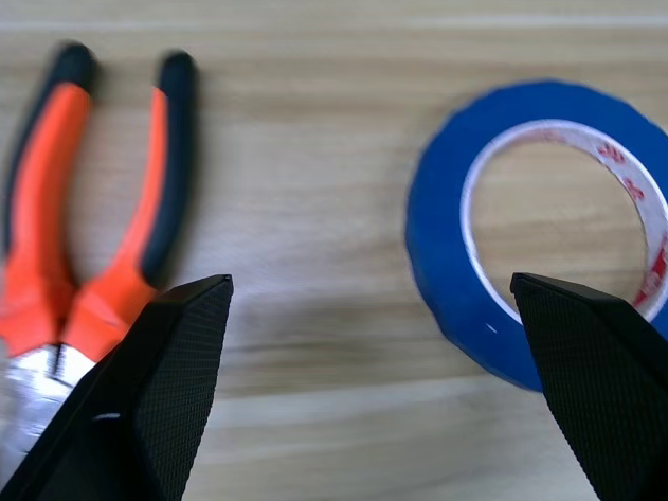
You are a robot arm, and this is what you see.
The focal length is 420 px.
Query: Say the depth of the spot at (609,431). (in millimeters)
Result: Around 68 mm
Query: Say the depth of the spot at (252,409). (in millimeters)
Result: Around 139 mm
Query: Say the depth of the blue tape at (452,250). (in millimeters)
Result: Around 150 mm
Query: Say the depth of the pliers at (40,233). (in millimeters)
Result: Around 128 mm
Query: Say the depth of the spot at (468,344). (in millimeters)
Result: Around 145 mm
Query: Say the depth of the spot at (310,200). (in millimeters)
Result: Around 156 mm
